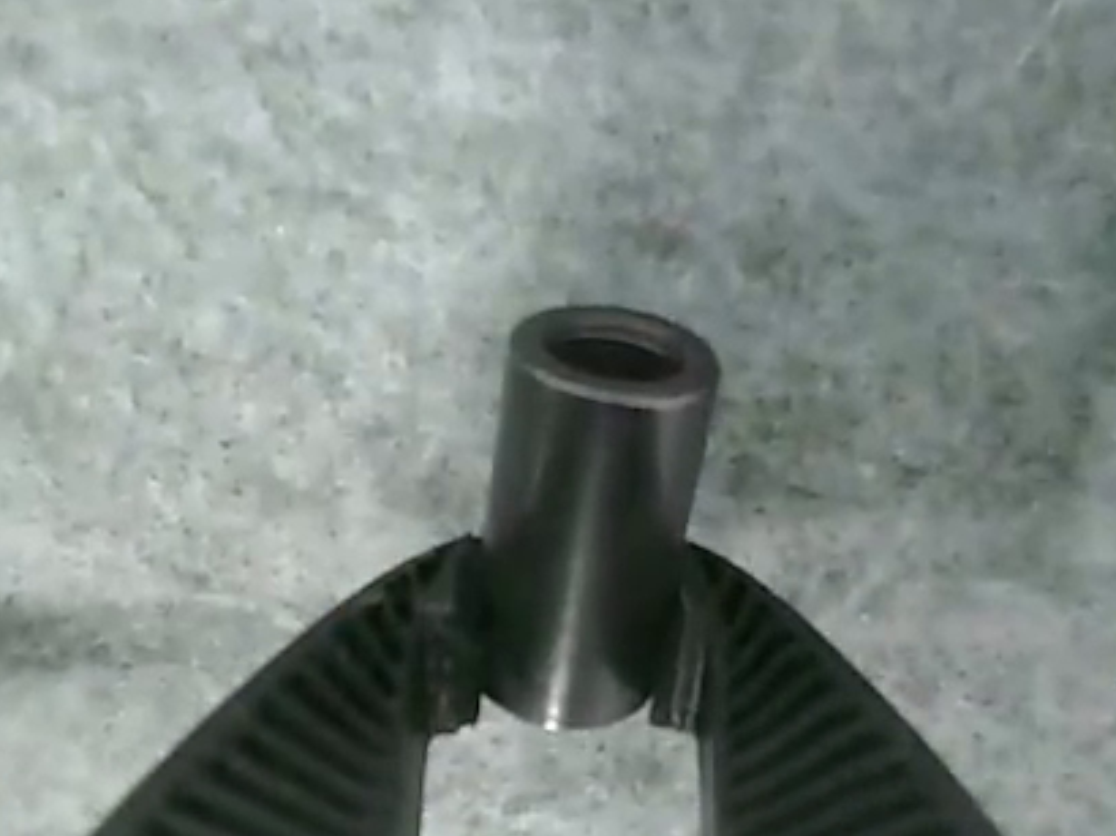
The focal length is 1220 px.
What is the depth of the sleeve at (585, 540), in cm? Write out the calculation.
Actual size: about 3.8 cm
Endpoints: (557, 727), (622, 307)
Size in the image = sqrt((622 - 557)^2 + (727 - 307)^2) = 425 px
Depth = focal length * actual size / size in the image = 1220 * 3.8 / 425 = 10.9 cm
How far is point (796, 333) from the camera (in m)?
0.125
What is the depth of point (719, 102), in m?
0.120
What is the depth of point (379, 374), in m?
0.129
